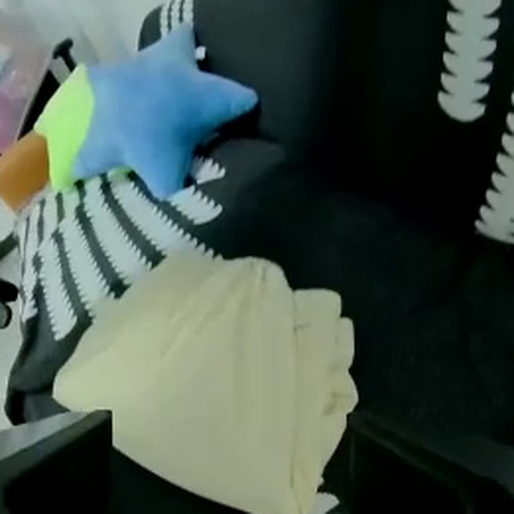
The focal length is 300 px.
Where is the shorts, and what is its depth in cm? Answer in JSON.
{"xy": [211, 379], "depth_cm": 22.6}
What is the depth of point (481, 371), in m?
0.182
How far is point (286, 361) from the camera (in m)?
0.218
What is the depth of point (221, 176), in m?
0.467
